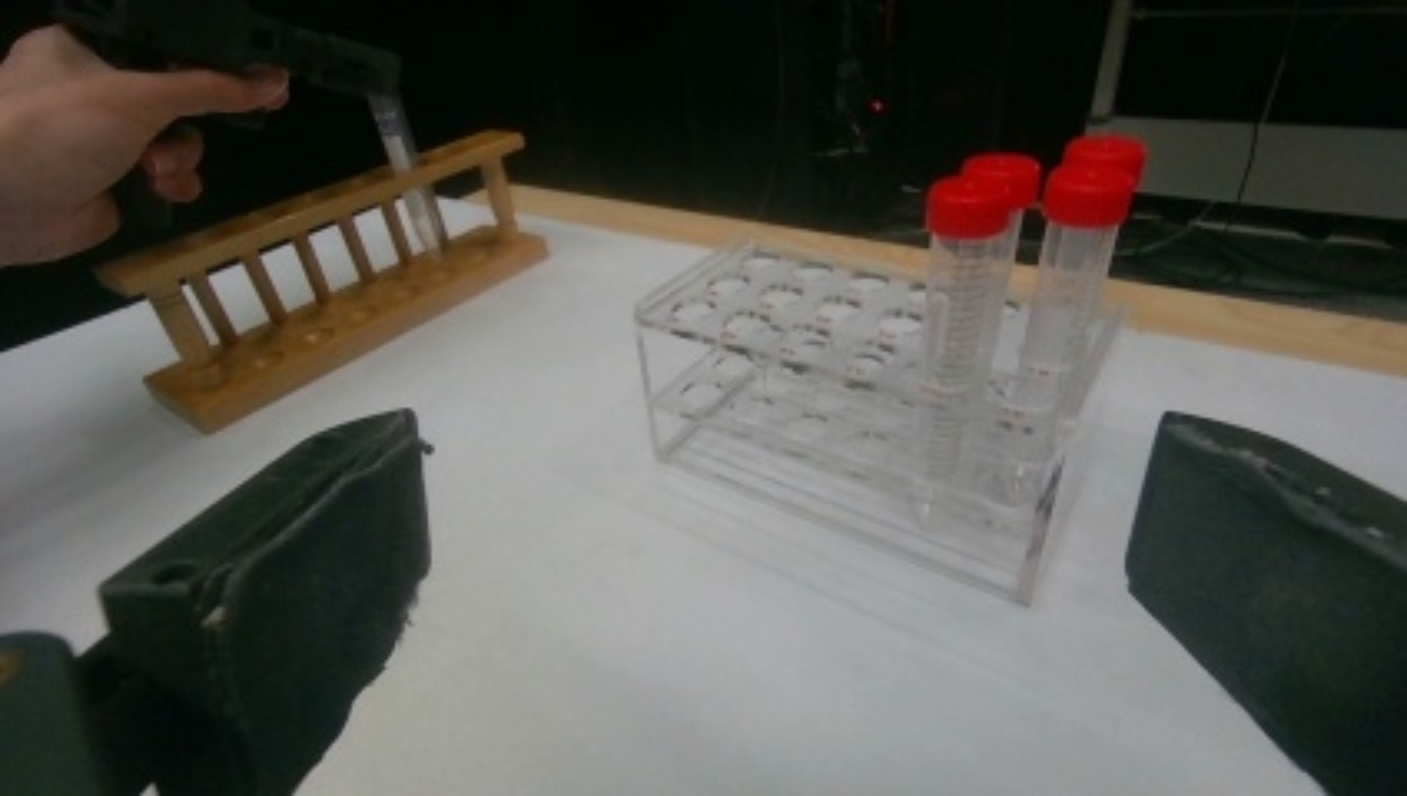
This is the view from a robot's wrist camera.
To set a cup down as far from the wooden rack at 237,373 as possible, which side of the image should it go on, right or left? Format: JSON
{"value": "right"}
If the red cap at 970,207 gets towed away from the middle of the image, which side goes last, left or right? Format: JSON
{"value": "left"}
